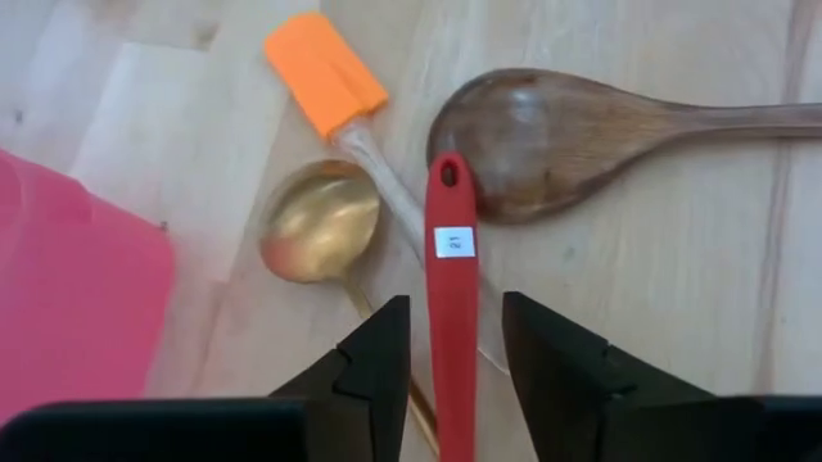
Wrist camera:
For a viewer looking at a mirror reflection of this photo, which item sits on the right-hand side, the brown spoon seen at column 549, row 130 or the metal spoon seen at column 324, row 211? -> the metal spoon
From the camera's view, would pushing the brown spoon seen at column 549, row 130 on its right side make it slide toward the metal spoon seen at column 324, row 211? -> yes
